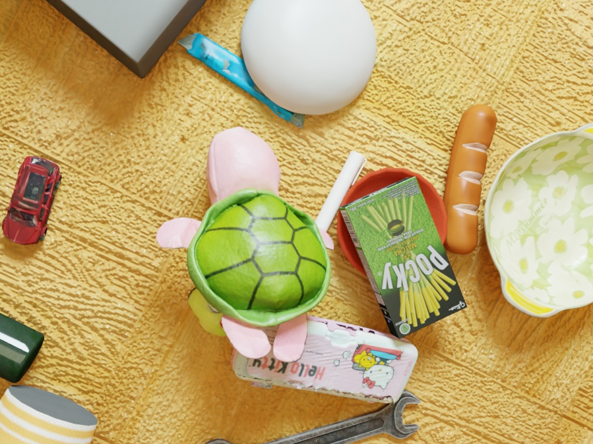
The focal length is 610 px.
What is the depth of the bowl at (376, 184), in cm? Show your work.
Edge pixels: (337, 238), (442, 198)
True size parallel to the image plane ≈ 12.2 cm
Size in the image = sqrt((442 - 337)^2 + (238 - 198)^2) = 112 px
Distance from the camera = focal length * true size / size in the image = 610 * 12.2 / 112 = 66.4 cm
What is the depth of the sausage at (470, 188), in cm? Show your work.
Edge pixels: (478, 104), (455, 253)
True size parallel to the image plane ≈ 16.5 cm
Size in the image = sqrt((478 - 455)^2 + (253 - 104)^2) = 151 px
Distance from the camera = focal length * true size / size in the image = 610 * 16.5 / 151 = 66.7 cm
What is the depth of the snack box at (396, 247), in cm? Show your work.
Edge pixels: (378, 189), (435, 322)
True size parallel to the image plane ≈ 15.1 cm
Size in the image = sqrt((435 - 378)^2 + (322 - 189)^2) = 145 px
Distance from the camera = focal length * true size / size in the image = 610 * 15.1 / 145 = 63.5 cm
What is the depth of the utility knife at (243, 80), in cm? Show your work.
Edge pixels: (185, 36), (304, 120)
True size parallel to the image plane ≈ 15.5 cm
Size in the image = sqrt((304 - 185)^2 + (120 - 36)^2) = 146 px
Distance from the camera = focal length * true size / size in the image = 610 * 15.5 / 146 = 64.8 cm
